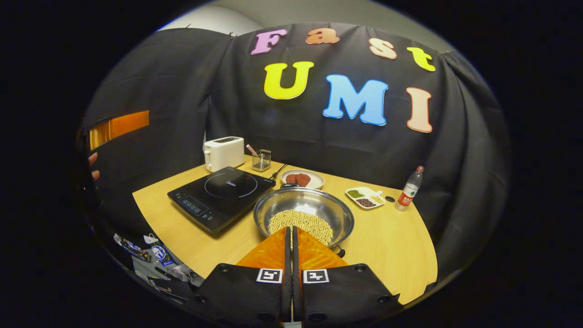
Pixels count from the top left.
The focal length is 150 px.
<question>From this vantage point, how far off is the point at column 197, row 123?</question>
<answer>0.935 m.</answer>
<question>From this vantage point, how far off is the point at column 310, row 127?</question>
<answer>0.817 m.</answer>
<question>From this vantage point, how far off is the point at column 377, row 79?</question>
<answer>0.573 m.</answer>
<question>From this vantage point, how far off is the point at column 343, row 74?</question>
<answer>0.636 m.</answer>
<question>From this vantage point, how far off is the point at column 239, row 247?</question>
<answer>0.292 m.</answer>
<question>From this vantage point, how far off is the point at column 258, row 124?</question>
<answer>0.913 m.</answer>
